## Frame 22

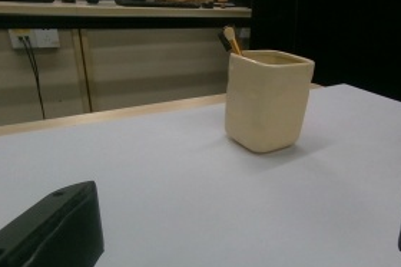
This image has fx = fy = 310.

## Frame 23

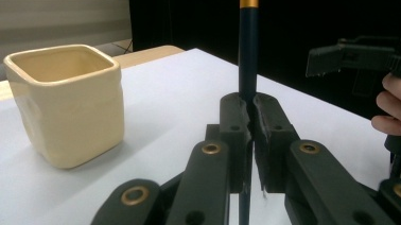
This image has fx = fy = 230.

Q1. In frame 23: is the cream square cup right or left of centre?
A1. left

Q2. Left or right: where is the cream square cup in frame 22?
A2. right

